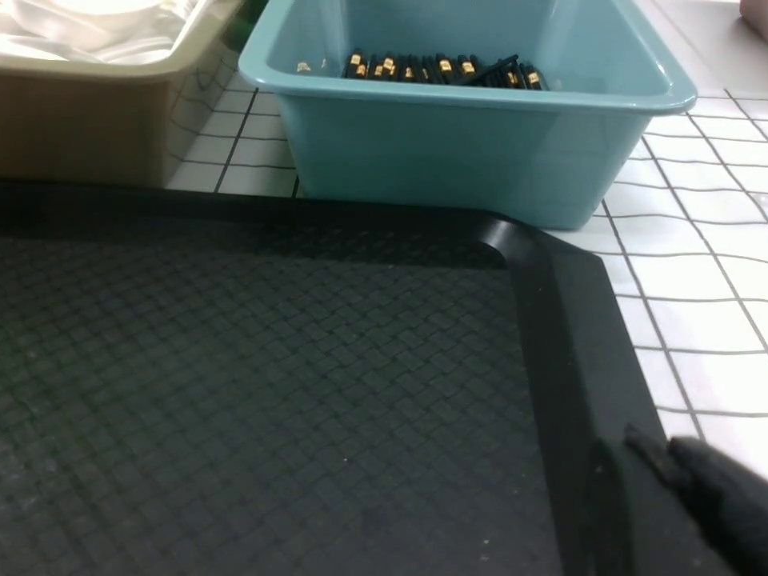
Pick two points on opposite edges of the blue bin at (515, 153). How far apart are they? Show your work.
Real size ≈ 20.2 cm
Edge pixels: (281, 114), (673, 114)
Apparent size = 673 − 281 = 392 px
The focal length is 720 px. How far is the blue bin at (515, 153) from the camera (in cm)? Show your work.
Distance from the camera = focal length × real size / apparent size = 720 × 20.2 / 392 = 37.1 cm
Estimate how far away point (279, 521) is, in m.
0.266
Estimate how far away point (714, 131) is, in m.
0.580
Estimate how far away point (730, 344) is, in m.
0.367
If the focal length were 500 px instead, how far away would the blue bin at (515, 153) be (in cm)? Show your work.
Distance from the camera = focal length × real size / apparent size = 500 × 20.2 / 392 = 25.8 cm
